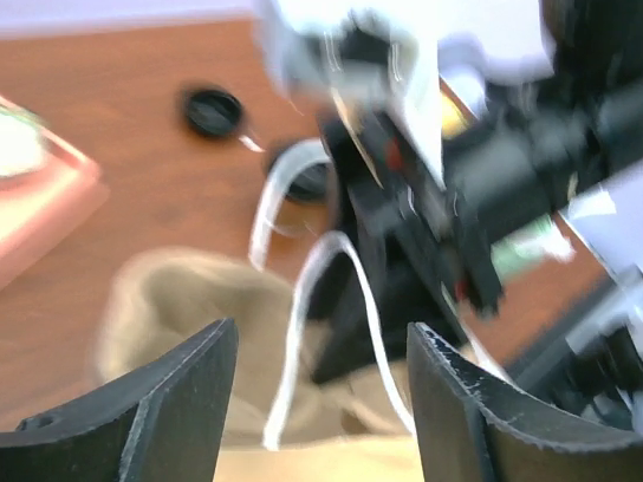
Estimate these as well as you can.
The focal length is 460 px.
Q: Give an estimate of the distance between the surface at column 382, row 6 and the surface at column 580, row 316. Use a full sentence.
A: distance from the surface at column 382, row 6 to the surface at column 580, row 316 is roughly 71 cm
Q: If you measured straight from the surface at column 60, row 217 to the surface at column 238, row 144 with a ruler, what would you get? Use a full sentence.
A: A string stretched from the surface at column 60, row 217 to the surface at column 238, row 144 would measure 24 cm.
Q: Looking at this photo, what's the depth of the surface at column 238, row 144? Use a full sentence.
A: The range from the camera to the surface at column 238, row 144 is 64 cm.
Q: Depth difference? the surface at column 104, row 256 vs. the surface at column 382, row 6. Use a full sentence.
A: The distance from the camera to the surface at column 104, row 256 minus the distance to the surface at column 382, row 6 comes out to 38 cm.
